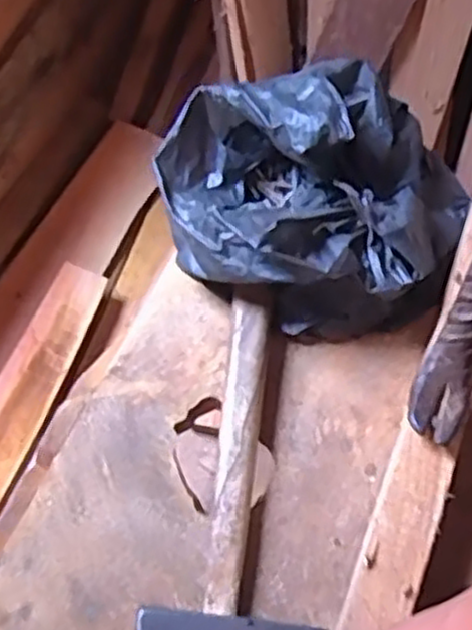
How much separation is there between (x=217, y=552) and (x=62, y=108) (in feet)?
3.438

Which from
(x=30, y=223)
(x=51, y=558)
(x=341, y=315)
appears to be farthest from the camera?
(x=30, y=223)

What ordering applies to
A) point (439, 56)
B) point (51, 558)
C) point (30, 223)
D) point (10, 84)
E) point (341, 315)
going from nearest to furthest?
point (51, 558) → point (341, 315) → point (439, 56) → point (10, 84) → point (30, 223)

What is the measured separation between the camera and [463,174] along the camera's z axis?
1.156 m

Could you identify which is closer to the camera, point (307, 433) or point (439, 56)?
point (307, 433)

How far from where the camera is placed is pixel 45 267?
124.8 cm

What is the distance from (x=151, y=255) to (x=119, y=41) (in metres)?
0.442

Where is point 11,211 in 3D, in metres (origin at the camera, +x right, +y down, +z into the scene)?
(-0.387, -0.177, 1.317)

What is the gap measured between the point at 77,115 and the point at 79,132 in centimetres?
3.7

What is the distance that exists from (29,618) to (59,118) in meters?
1.042

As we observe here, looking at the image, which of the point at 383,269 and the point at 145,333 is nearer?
the point at 383,269

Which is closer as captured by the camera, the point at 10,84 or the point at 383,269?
the point at 383,269

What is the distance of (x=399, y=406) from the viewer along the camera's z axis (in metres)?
0.544

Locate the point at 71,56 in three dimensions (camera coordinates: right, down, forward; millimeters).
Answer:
(-278, -436, 1315)

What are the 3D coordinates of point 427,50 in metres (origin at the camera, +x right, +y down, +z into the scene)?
(0.259, -0.358, 1.075)

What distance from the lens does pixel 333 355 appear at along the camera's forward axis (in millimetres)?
567

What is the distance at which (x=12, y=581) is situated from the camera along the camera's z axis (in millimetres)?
496

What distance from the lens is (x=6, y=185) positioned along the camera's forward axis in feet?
4.213

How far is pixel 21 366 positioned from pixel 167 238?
0.327 metres

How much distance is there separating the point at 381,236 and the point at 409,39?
2.151 ft

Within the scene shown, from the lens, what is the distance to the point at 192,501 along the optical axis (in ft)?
1.711

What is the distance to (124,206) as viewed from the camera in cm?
129.7

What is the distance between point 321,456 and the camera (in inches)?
20.91
